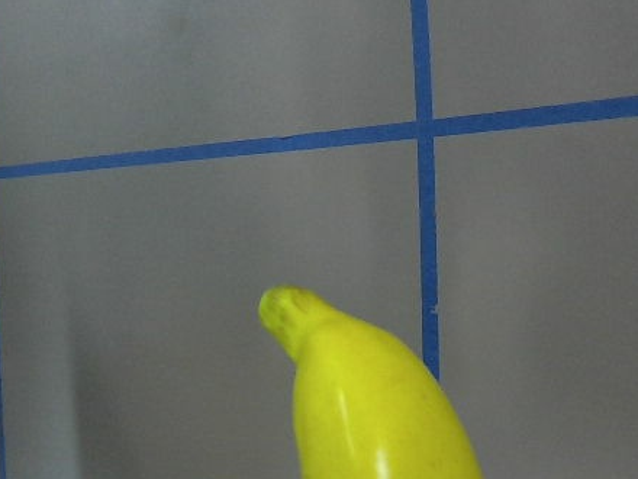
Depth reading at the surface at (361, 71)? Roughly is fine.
The surface at (361, 71) sits about 40 centimeters away.
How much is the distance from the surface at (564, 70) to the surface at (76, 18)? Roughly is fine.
Around 37 centimeters.
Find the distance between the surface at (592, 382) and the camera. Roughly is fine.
Estimated at 34 centimeters.
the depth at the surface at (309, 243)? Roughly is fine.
42 centimeters.
